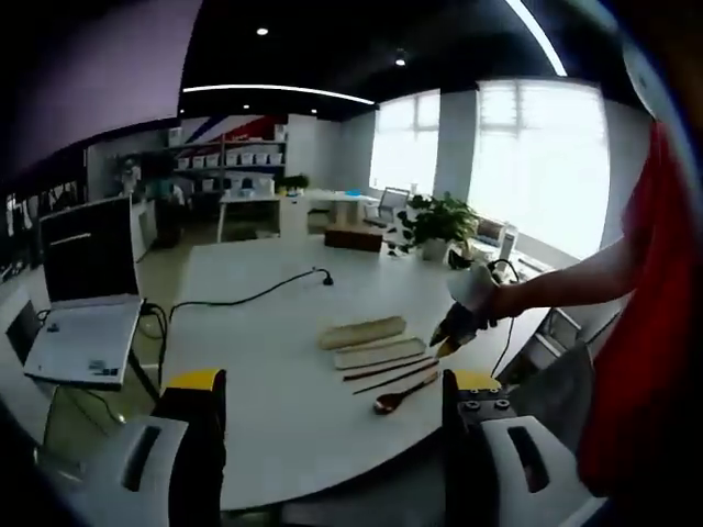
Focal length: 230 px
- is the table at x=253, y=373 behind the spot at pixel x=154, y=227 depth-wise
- no
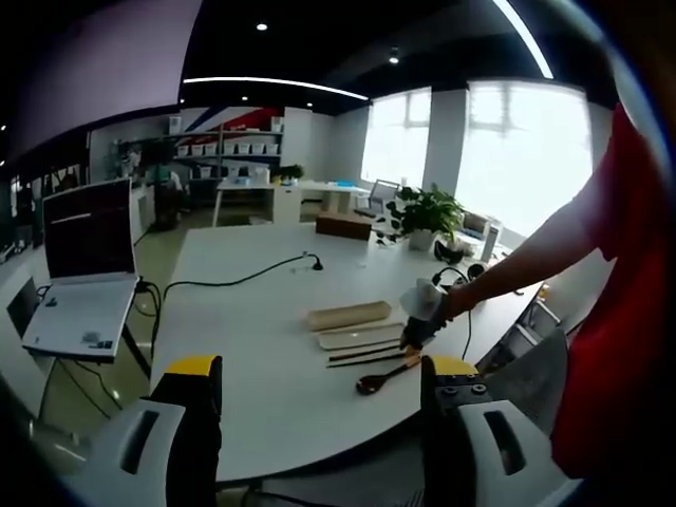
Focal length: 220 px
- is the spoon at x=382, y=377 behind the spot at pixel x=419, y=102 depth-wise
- no
